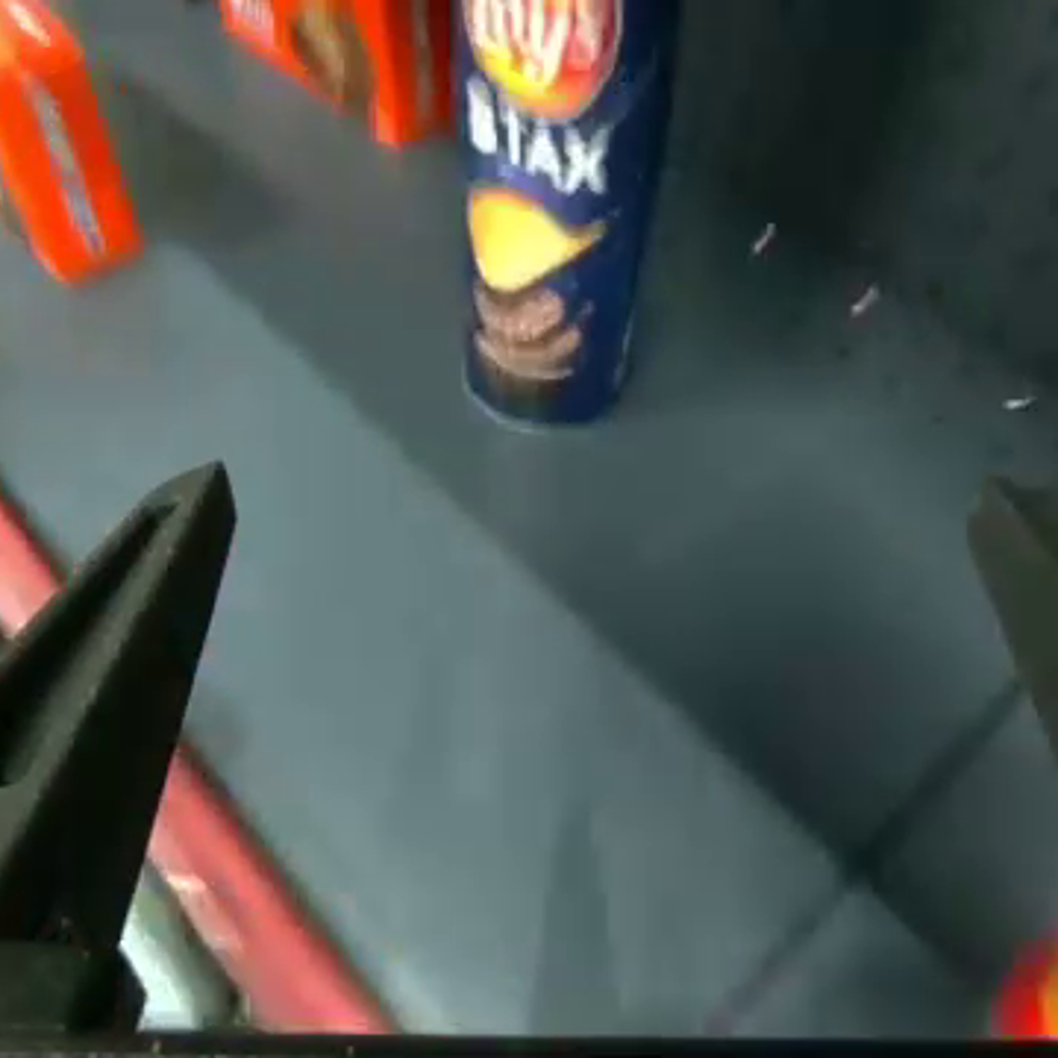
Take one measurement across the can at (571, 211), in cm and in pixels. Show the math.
Physical size ≈ 6.0 cm
Opposite edges: (468, 211), (650, 211)
Size in the image = 650 − 468 = 182 px
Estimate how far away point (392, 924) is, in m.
0.28
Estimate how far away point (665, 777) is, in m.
0.30
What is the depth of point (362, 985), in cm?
26.9
